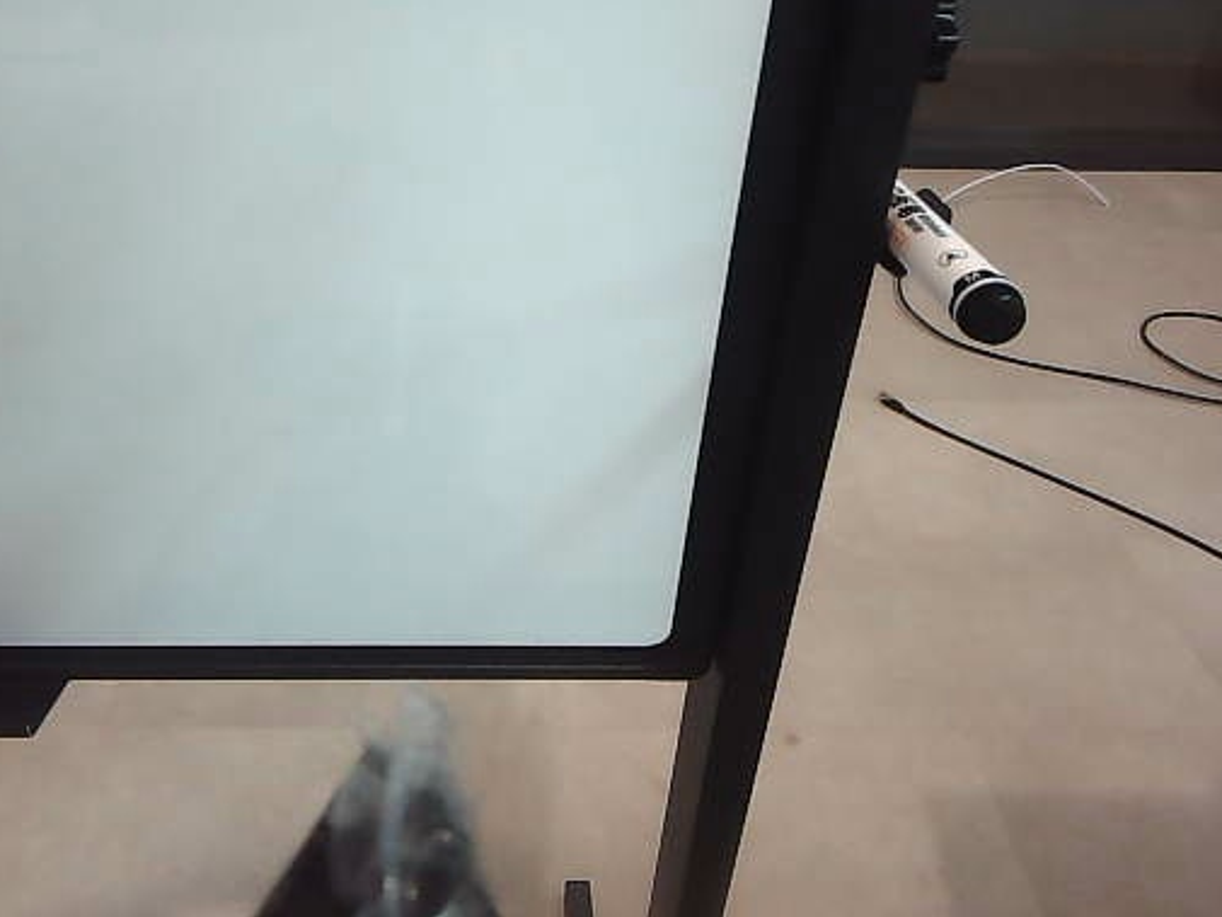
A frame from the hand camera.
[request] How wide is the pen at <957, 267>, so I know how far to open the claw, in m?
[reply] 0.014 m.
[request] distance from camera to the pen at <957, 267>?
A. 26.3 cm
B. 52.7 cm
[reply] A
